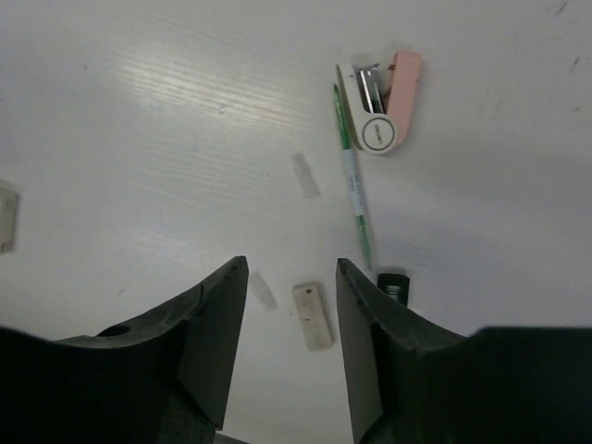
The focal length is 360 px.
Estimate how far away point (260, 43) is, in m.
0.251
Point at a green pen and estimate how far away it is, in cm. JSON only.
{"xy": [352, 173], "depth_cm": 25.8}
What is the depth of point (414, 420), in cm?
5.1
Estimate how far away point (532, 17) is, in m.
0.233
